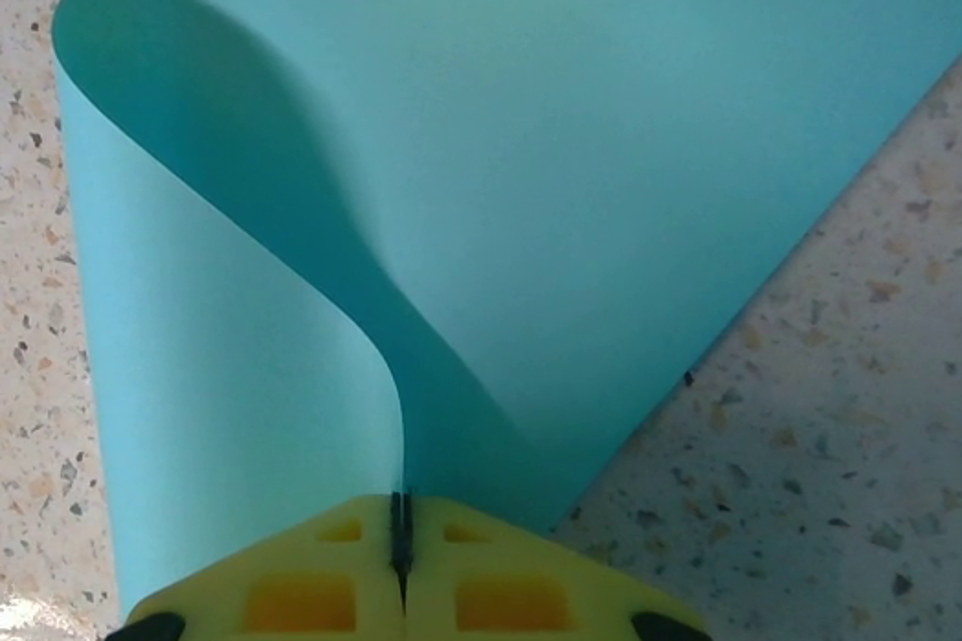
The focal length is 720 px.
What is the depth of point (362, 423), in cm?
9.5
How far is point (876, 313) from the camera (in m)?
0.084
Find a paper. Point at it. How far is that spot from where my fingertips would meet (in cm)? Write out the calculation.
Where the fingertips would meet: at (406, 535), depth: about 9.3 cm
Paper: at (436, 168), depth: about 9.2 cm
Forward = object depth - fingertip depth = 9.2 - 9.3 = -0.1 cm
Right of the fingertips: about 0.4 cm
Down from the fingertips: about -4.7 cm
Total distance = sqrt(forward^2 + right^2 + down^2) = sqrt((-0.1)^2 + 0.4^2 + (-4.7)^2) = 4.7 cm
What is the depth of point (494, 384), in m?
0.091
